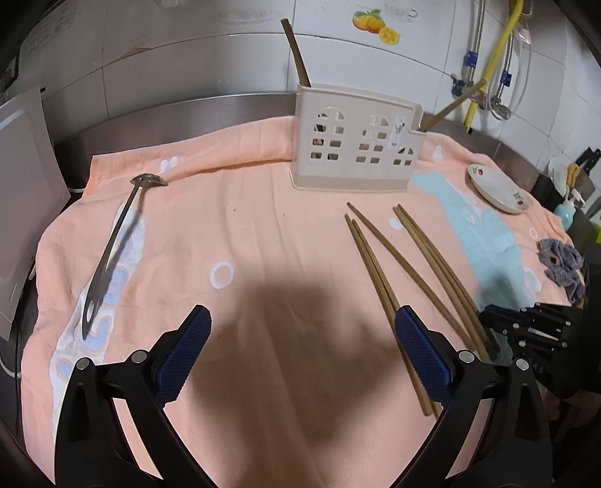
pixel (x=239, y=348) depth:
159 millimeters
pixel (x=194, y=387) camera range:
131 millimeters
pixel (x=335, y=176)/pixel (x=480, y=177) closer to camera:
pixel (x=335, y=176)
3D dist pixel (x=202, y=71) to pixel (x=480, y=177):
632 millimeters
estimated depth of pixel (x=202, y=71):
265 millimeters
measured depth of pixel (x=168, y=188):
276 millimeters
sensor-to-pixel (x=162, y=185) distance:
275 millimeters
